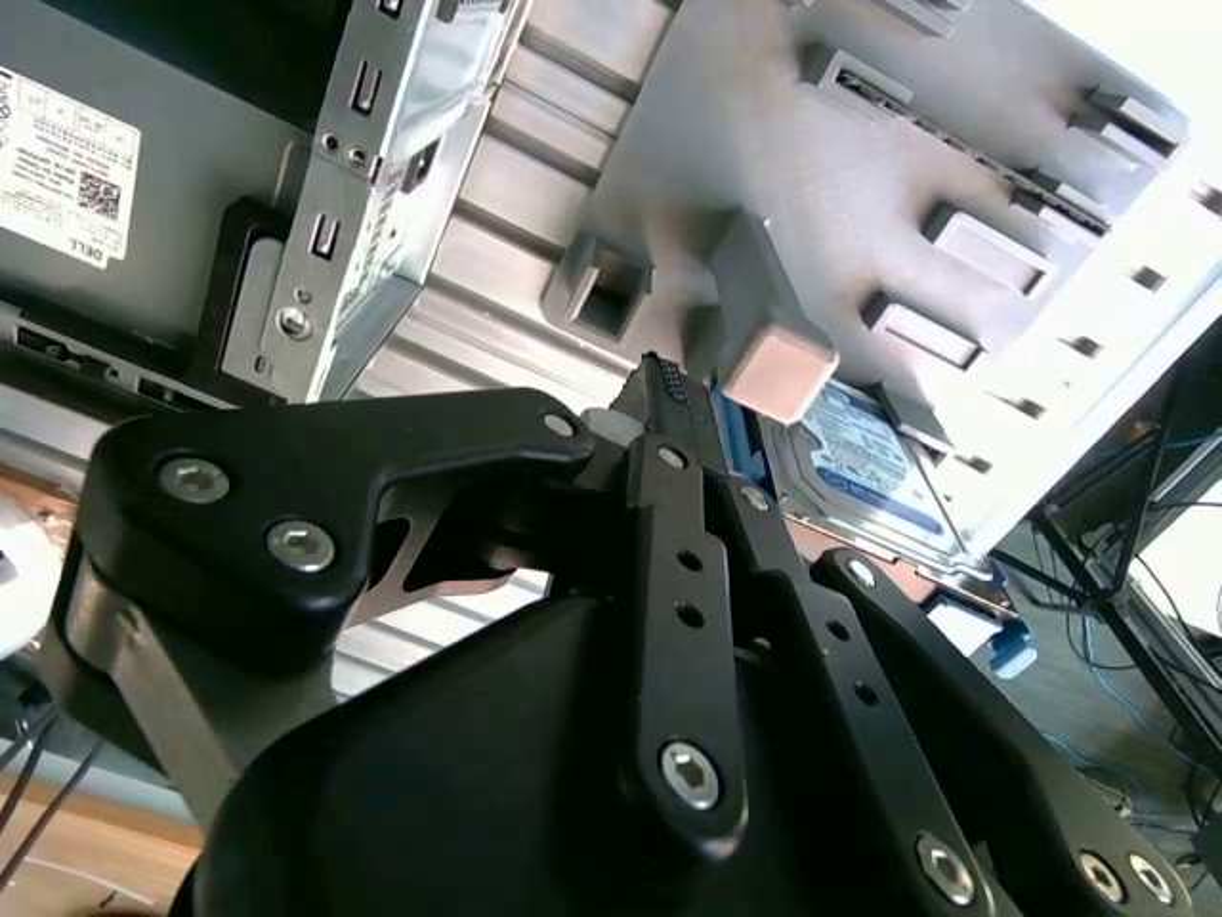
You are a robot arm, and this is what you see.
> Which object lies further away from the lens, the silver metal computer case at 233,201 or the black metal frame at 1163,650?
The black metal frame.
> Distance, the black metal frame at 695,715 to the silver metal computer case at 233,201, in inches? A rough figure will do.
7 inches.
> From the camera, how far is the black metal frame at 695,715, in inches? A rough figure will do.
3 inches.
